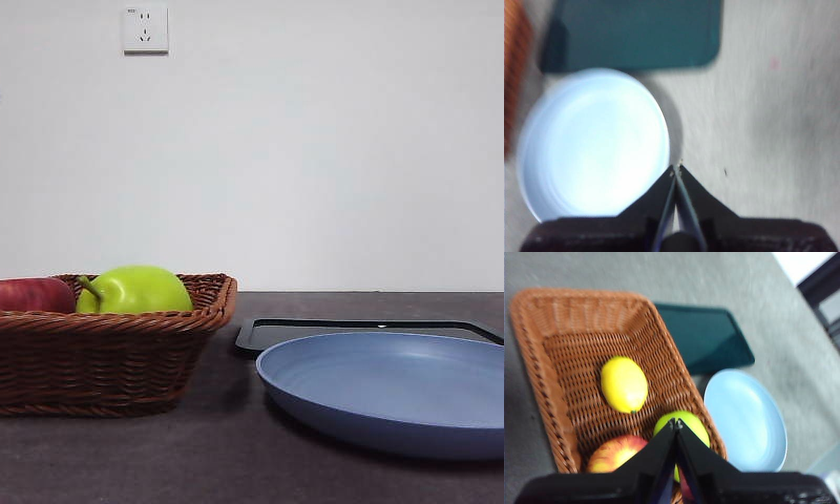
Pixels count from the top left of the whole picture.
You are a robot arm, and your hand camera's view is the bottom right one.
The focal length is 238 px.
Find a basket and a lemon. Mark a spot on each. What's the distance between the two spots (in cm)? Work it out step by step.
Basket: pixel (535, 364), depth ≈ 24.5 cm
Lemon: pixel (624, 383), depth ≈ 28.9 cm
Offset in the image plane ≈ 8.3 cm
Depth offset = 28.9 − 24.5 = 4.4 cm
Straight-line distance = √(offset in the image plane² + depth offset²) = √(8.3² + 4.4²) = 9.4 cm
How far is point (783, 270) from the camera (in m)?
0.960
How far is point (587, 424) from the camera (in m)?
0.296
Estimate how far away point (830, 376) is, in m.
0.749
